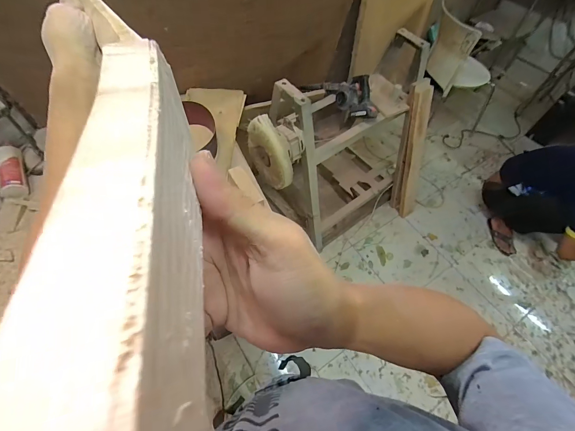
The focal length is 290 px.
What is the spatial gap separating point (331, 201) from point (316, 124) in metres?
0.739

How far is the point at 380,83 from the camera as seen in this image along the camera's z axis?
4.283 feet

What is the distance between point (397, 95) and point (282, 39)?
560mm

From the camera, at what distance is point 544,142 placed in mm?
2077

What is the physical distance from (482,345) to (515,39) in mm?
2697

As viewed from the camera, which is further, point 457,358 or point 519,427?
point 457,358

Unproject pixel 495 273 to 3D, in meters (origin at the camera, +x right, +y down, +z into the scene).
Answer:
(1.182, 0.330, 1.622)

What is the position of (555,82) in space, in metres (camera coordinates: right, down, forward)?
(1.856, -0.925, 1.980)

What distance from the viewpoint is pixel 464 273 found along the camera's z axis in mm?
1600

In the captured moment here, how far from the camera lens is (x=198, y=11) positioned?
1043 mm

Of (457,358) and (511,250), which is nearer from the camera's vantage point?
(457,358)

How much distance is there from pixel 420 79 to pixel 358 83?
259 millimetres

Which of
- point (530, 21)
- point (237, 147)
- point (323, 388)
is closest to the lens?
point (323, 388)

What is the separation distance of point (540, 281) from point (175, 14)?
2.190m

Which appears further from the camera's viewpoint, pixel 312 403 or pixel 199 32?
pixel 199 32

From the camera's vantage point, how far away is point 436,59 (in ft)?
5.741

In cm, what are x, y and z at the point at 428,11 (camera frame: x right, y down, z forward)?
(84.3, -122.1, 170.5)

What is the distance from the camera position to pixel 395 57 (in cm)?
130.0

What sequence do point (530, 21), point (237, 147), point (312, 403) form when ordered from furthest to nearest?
point (530, 21) > point (237, 147) > point (312, 403)

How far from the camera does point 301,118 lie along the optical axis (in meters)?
1.010

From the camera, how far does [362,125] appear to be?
1.268 m

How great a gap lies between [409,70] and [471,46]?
1.767 ft

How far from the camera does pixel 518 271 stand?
1617 mm
